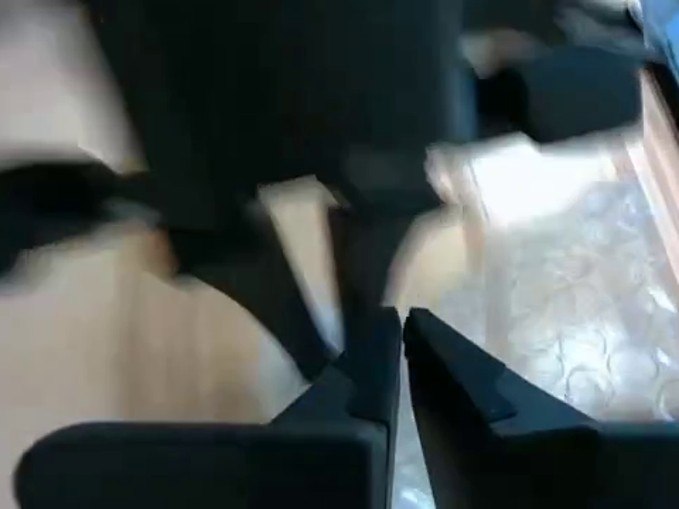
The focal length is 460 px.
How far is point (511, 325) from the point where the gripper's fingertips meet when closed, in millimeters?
194

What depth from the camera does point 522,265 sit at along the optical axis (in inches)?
11.69

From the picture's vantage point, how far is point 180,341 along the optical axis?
8.33 inches

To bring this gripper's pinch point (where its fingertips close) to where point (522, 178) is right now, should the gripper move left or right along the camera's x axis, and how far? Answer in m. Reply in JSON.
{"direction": "right", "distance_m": 0.114}

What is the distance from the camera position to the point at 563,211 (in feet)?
1.071

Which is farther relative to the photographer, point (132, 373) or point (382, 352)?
point (132, 373)

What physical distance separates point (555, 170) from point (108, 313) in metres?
0.309

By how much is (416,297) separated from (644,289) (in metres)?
0.204

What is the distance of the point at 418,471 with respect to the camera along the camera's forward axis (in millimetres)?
230

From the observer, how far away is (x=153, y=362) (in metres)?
0.205

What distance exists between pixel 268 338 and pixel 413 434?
9.0 centimetres

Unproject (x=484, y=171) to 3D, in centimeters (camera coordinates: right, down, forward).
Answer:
(10.0, -5.7, 31.1)

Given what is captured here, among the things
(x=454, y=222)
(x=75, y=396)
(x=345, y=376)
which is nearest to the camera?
(x=345, y=376)

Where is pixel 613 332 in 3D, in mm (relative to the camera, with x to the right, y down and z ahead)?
(194, 56, 309)

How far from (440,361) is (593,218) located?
319 mm

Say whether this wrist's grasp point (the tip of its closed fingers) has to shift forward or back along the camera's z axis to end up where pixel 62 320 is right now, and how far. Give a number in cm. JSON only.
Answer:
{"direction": "forward", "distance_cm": 9.0}

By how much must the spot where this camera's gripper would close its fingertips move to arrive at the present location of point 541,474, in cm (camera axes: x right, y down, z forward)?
(0.1, 0.2, -6.7)

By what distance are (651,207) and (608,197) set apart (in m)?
0.052

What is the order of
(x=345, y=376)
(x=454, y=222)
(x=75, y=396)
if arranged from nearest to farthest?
(x=345, y=376)
(x=75, y=396)
(x=454, y=222)

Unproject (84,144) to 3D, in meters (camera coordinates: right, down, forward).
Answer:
(-0.119, -0.051, 0.223)

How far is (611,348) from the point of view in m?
0.305

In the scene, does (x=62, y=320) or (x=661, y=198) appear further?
(x=661, y=198)

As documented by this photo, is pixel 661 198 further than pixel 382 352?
Yes

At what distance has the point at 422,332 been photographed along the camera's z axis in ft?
0.289

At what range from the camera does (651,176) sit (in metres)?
0.382

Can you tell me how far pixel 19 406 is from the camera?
0.185 metres
